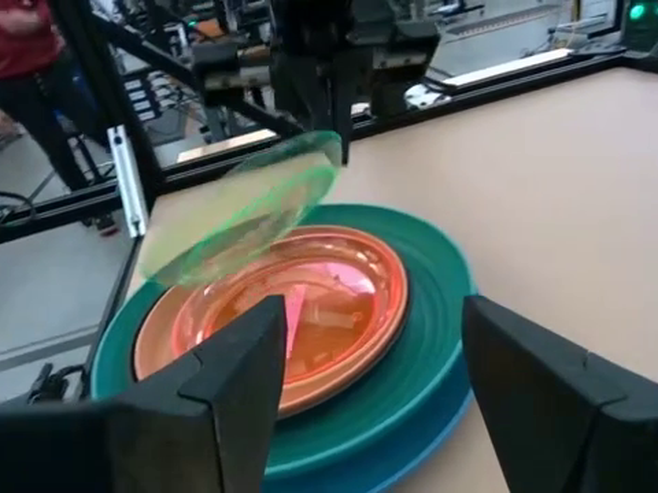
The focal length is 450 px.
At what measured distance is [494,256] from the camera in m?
0.352

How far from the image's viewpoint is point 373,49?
303mm

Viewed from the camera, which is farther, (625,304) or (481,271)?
(481,271)

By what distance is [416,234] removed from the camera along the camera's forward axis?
33.8cm

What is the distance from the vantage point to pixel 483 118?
0.609 meters

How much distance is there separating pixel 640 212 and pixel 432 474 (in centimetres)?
28.5

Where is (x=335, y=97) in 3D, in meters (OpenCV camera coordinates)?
(0.004, -0.099, 0.300)

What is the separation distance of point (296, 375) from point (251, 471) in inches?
6.93

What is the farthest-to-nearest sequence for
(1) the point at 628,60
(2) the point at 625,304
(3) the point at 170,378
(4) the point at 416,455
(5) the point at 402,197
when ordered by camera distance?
(1) the point at 628,60 > (5) the point at 402,197 > (2) the point at 625,304 > (4) the point at 416,455 > (3) the point at 170,378

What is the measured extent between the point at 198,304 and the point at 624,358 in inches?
10.70

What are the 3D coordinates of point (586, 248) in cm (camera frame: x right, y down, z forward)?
(19.6, 0.2, 33.6)

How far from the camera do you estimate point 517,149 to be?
1.663ft

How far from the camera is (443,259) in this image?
1.018ft

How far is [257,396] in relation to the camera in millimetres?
76

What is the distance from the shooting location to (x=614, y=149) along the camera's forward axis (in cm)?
45.8

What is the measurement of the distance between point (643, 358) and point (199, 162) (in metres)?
0.594

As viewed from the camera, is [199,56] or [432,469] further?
[199,56]

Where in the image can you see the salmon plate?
(310,308)
